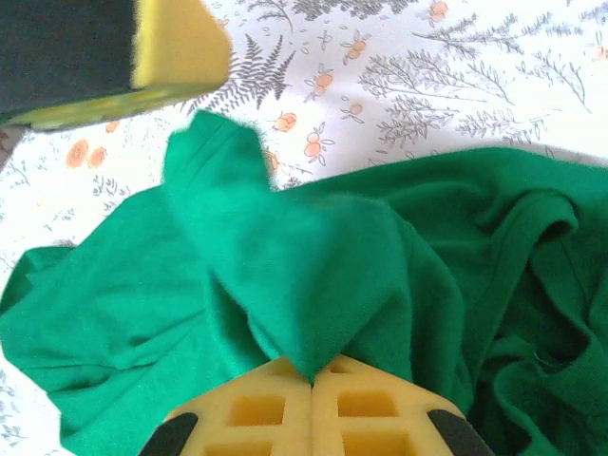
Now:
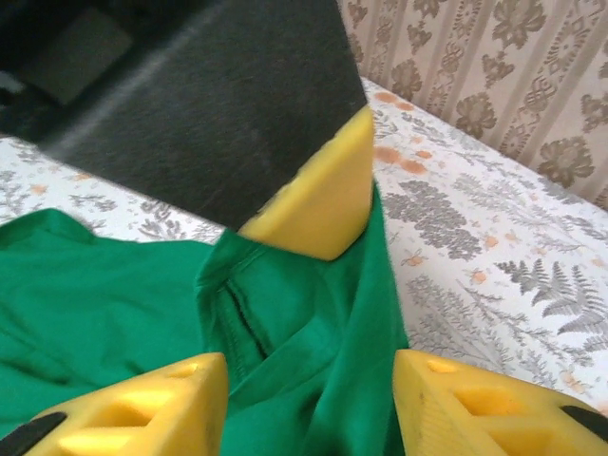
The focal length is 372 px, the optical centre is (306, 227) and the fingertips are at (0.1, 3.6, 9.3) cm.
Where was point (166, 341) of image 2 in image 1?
[150, 303]
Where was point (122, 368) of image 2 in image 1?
[128, 347]
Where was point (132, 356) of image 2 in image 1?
[133, 332]
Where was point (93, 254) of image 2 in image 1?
[64, 268]
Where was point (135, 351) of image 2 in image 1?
[133, 326]
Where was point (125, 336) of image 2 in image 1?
[118, 320]
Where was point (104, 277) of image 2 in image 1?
[86, 281]
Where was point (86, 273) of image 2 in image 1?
[72, 286]
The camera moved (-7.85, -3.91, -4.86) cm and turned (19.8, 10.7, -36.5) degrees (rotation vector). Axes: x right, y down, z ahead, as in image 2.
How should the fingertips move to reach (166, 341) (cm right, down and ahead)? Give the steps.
In image 1: (150, 303)
Lens distortion: small
Without the rotation = (150, 303) rotated by (-19.8, -10.7, 36.5) degrees = (-18, 297)
Disparity in x = -18 − 166 = -184 px
Pixels from centre = -18 − 306 = -324 px
Depth = (focal length × move right − pixels from centre × move ahead) / disparity = (372 × (-7.85) − (-324) × (-4.86)) / (-184) = (-2920.2 − 1574.64) / (-184) = -4494.84 / (-184) = 24.4 cm
Right of the camera = (x − centre x) × depth / focal length = (166 − 306) × 24.4 / 372 = -9.2 cm
Down from the camera = (y − centre y) × depth / focal length = (341 − 227) × 24.4 / 372 = 7.5 cm
From the fingertips = (right, down, depth) − fingertips = (-9.2, 7.5, 24.4) − (0.1, 3.6, 9.3) = (-9.3, 3.9, 15.1) cm
Between the fingers? no
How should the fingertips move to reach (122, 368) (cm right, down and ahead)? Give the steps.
In image 1: (128, 347)
Lens distortion: small
Without the rotation = (128, 347) rotated by (-19.8, -10.7, 36.5) degrees = (-92, 326)
Disparity in x = -92 − 122 = -214 px
Pixels from centre = -92 − 306 = -398 px
Depth = (focal length × move right − pixels from centre × move ahead) / disparity = (372 × (-7.85) − (-398) × (-4.86)) / (-214) = (-2920.2 − 1934.28) / (-214) = -4854.48 / (-214) = 22.7 cm
Right of the camera ≈ -11.4 cm
Down from the camera ≈ 8.7 cm
From the fingertips = (right, down, depth) − fingertips = (-11.4, 8.7, 22.7) − (0.1, 3.6, 9.3) = (-11.5, 5.1, 13.4) cm
Between the fingers? no
